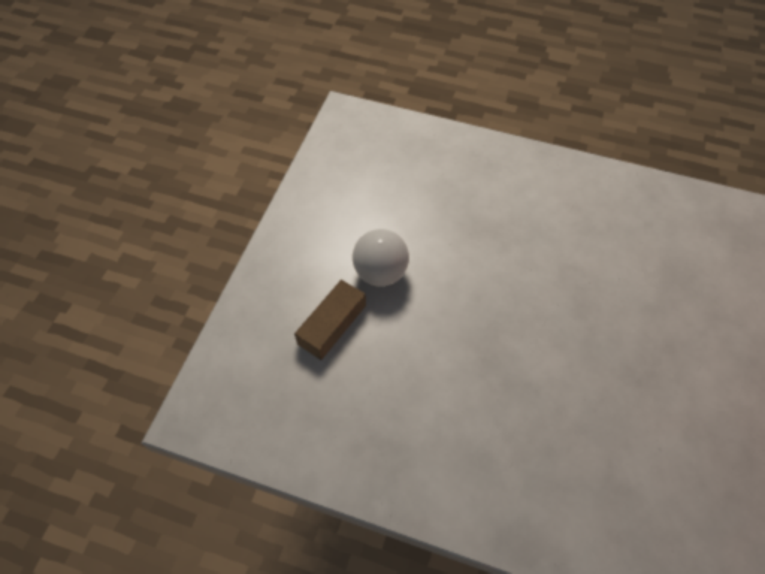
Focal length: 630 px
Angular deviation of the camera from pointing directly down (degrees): 30
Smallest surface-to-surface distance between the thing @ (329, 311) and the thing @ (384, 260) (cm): 1.4
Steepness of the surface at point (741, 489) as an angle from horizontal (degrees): 0
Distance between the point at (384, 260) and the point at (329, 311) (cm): 8.3
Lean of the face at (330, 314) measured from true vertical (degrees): 90
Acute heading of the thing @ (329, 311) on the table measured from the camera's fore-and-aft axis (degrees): 36
